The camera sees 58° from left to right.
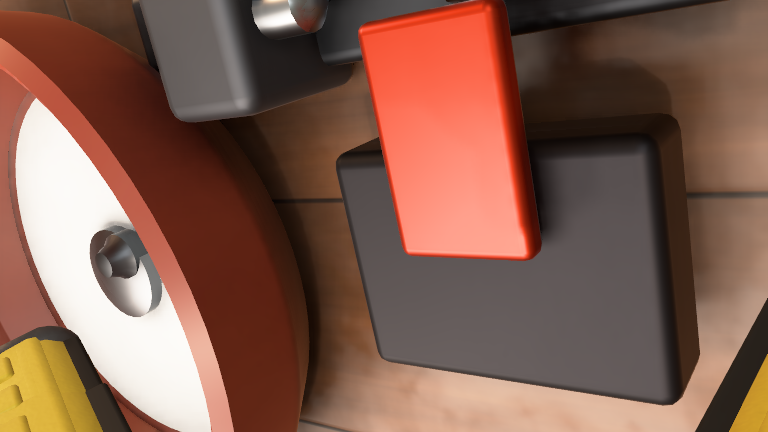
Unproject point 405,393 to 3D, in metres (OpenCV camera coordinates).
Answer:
(0.011, 0.092, 0.360)

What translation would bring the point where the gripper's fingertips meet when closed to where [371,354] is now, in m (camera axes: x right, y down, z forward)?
(-0.015, 0.051, 0.249)

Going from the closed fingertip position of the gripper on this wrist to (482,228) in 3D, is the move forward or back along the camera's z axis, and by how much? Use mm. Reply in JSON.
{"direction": "forward", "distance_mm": 102}

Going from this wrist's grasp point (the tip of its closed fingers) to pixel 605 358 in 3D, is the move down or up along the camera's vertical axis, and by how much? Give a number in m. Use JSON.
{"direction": "down", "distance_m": 0.024}

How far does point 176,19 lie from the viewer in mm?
258

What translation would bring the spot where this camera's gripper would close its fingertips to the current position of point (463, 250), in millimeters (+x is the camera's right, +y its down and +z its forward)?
(18, -11, 109)

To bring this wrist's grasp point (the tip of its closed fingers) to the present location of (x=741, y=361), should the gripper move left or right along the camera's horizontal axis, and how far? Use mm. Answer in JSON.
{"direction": "right", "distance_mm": 33}

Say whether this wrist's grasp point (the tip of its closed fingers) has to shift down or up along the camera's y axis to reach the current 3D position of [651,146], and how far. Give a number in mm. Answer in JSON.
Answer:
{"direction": "up", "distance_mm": 41}

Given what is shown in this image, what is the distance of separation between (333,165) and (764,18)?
189 millimetres

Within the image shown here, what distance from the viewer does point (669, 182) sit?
8.06 inches

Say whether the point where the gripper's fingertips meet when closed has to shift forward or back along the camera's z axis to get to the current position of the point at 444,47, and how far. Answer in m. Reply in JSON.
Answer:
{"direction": "forward", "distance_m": 0.087}

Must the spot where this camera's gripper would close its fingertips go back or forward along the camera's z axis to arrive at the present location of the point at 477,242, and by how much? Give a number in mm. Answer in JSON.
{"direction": "forward", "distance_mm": 105}

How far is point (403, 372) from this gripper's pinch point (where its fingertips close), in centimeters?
24.7

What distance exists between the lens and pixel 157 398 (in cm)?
48.3

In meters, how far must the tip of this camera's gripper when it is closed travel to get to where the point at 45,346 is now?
0.062

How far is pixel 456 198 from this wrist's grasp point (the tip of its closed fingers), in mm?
108

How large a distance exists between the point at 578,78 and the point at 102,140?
18.5cm

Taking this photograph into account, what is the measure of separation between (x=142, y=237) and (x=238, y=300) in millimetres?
49

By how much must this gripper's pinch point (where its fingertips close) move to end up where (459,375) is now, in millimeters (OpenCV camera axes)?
(28, 55, 219)

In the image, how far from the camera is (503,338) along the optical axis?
9.66 inches
